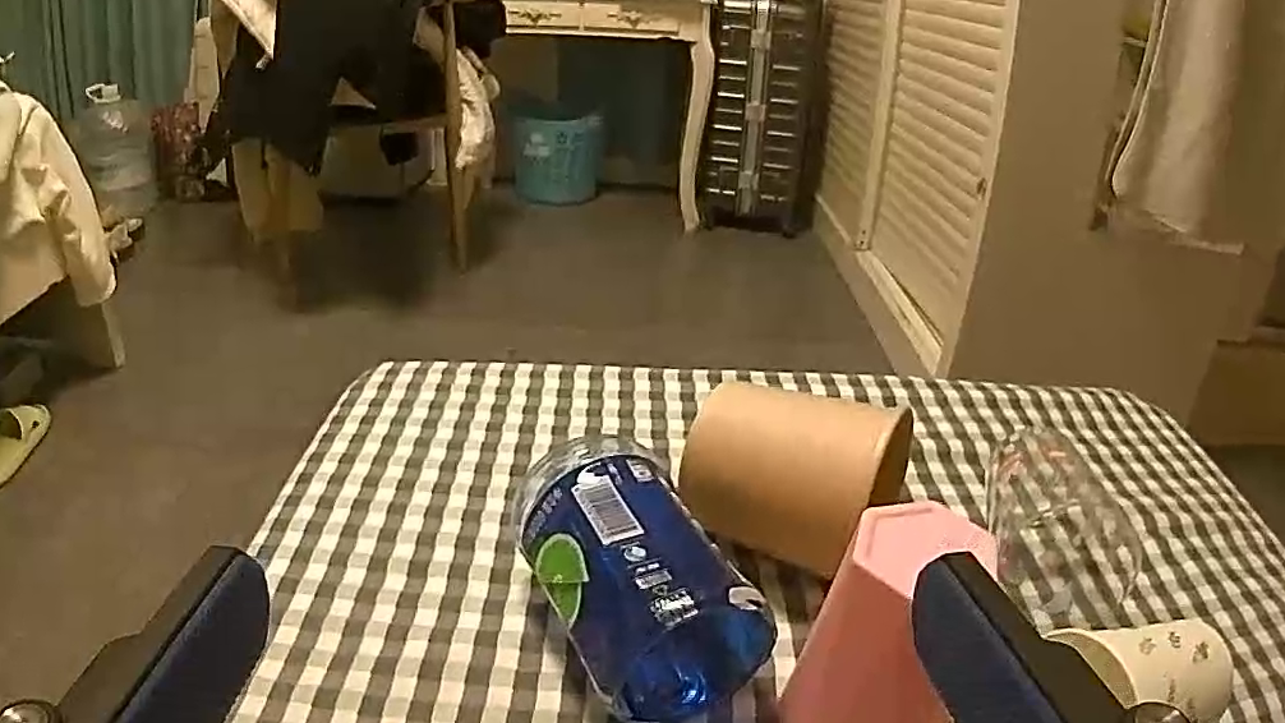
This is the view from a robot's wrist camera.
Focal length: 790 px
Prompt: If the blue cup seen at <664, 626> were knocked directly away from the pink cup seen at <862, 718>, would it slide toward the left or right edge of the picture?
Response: left

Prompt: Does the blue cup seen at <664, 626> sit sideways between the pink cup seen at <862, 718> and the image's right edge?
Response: no

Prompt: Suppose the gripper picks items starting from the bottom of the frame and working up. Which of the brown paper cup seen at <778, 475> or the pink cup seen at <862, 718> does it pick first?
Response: the pink cup

